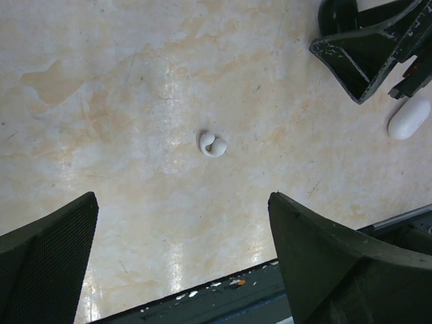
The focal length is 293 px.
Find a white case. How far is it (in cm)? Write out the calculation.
Position in the image: (409, 119)
Edges: (393, 137), (425, 98)
Apparent span = √((425 − 393)² + (137 − 98)²) = 50 px
Physical span ≈ 6.6 cm
Distance from the camera = focal length × physical span / apparent span = 293 × 6.6 / 50 = 38.7 cm
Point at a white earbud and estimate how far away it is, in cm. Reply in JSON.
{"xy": [212, 144], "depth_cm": 28.8}
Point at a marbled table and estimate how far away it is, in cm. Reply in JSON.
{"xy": [95, 68], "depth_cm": 22.6}
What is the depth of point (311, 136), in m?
0.351
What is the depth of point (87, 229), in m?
0.132
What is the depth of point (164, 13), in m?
0.235
